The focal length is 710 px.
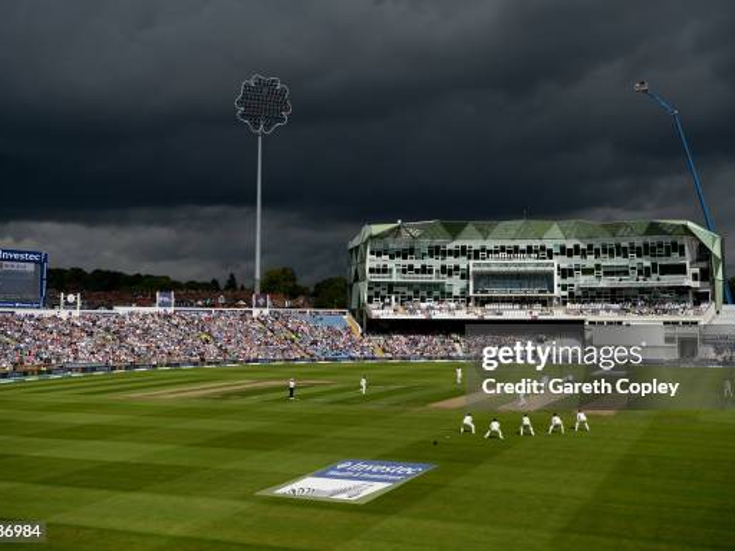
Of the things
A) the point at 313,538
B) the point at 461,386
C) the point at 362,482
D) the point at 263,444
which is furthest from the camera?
the point at 461,386

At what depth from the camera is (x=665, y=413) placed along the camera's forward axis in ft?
122

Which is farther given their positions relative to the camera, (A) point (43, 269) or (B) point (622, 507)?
(A) point (43, 269)

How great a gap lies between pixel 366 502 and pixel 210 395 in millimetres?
30049

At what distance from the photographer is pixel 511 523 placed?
1774cm

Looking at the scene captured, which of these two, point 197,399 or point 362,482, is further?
point 197,399

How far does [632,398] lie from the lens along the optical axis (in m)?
37.7

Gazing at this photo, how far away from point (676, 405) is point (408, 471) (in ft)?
75.4

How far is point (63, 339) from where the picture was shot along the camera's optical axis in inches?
2865

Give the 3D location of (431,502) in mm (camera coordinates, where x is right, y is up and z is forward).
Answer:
(1776, -6314, 19740)

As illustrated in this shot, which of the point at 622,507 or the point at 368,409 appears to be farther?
the point at 368,409

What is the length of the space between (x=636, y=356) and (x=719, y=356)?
45.8m

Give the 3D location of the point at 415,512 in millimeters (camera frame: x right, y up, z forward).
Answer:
(1273, -6275, 18800)

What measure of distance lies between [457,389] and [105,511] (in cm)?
3489

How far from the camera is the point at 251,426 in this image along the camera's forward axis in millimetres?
33811

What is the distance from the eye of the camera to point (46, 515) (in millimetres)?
19184

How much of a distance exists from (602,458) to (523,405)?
14.2 metres

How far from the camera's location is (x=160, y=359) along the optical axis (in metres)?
76.0

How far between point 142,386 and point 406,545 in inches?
1677

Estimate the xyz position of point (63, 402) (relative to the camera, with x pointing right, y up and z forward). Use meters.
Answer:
(-18.80, -7.88, 44.70)

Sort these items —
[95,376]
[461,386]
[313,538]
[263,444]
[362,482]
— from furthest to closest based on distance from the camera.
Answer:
[95,376] > [461,386] > [263,444] > [362,482] > [313,538]

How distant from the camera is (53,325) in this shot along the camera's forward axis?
247 feet

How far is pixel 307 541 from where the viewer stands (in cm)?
1651
